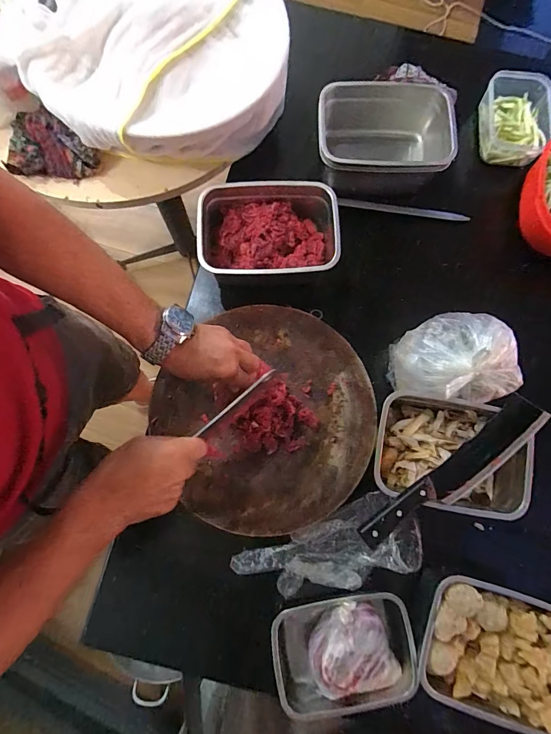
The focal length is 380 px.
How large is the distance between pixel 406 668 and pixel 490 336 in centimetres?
45.6

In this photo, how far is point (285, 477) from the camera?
552 mm

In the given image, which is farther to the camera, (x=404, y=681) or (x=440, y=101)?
(x=440, y=101)

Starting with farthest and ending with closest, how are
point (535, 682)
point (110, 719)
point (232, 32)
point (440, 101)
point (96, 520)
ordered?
point (110, 719)
point (440, 101)
point (232, 32)
point (535, 682)
point (96, 520)

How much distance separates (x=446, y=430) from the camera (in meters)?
0.56

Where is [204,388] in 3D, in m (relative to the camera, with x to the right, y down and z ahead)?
(-0.106, 0.032, 0.559)

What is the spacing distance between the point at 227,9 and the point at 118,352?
54.6cm

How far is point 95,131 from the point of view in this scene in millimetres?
522

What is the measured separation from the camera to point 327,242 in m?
0.63

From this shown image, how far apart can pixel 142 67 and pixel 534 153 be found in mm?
627

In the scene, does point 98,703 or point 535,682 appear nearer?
point 535,682

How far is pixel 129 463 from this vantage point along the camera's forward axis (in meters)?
0.38

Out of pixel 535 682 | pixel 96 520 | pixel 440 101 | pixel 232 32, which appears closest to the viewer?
pixel 96 520

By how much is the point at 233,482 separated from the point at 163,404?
0.16 m

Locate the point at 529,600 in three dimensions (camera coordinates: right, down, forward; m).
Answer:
(0.319, 0.294, 0.472)

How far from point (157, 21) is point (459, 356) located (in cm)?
61.3

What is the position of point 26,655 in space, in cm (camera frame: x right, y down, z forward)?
(-70.7, 82.0, 106.6)

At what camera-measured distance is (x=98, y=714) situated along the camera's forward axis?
1024mm

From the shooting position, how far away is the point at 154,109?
0.53 m

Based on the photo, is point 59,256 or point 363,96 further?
point 363,96

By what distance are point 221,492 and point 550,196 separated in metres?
0.67

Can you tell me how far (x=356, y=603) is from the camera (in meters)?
0.50

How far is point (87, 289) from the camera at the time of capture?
15.06 inches
